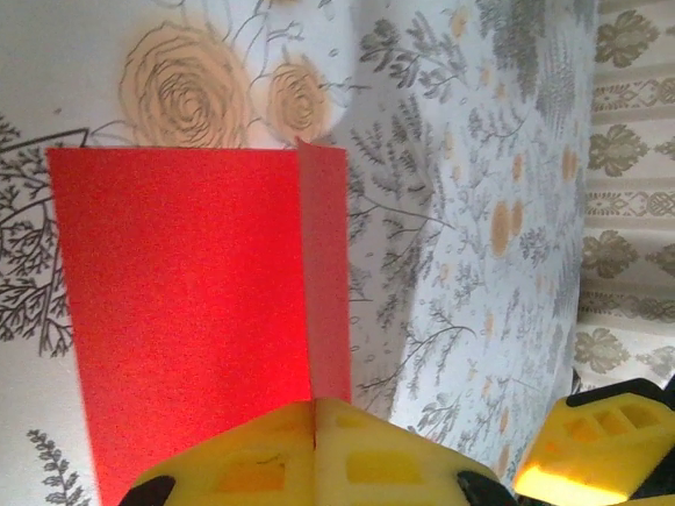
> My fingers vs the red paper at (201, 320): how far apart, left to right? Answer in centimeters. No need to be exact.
left 3 cm
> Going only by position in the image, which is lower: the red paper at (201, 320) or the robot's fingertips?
the robot's fingertips
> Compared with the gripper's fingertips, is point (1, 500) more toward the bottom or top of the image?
bottom
